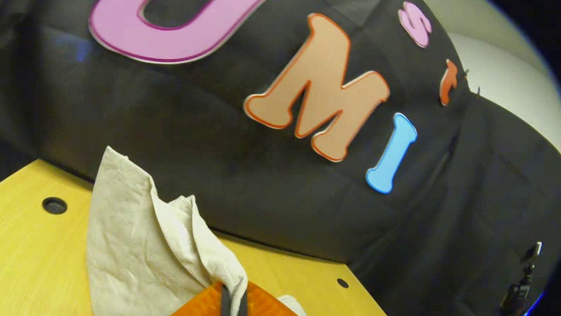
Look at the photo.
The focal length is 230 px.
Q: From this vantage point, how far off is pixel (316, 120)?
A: about 48.0 centimeters
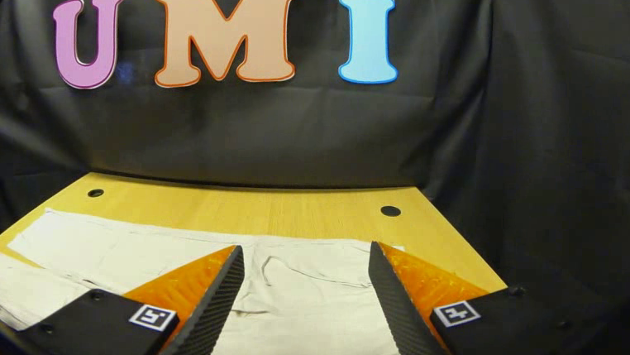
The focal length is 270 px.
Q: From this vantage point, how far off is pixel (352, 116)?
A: about 64.2 centimeters
